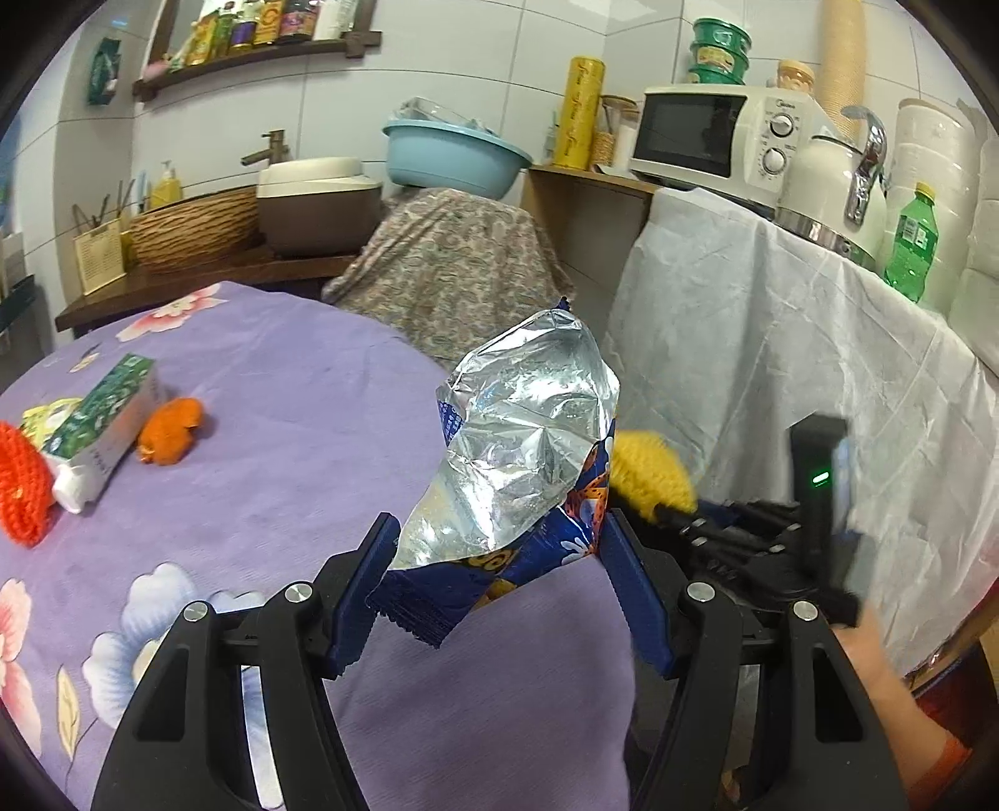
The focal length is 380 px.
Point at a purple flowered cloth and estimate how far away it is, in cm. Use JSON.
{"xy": [324, 432], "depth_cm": 23.7}
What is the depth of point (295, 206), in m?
0.51
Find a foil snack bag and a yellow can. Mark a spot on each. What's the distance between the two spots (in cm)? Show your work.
Foil snack bag: pixel (515, 502), depth ≈ 9.9 cm
Yellow can: pixel (574, 113), depth ≈ 76.4 cm
Offset across the image ≈ 85.0 cm
Depth offset = 76.4 - 9.9 = 66.5 cm
Distance = √(offset across the image² + depth offset²) = √(85.0² + 66.5²) = 107.9 cm
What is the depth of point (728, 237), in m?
0.43
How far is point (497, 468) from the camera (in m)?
0.11
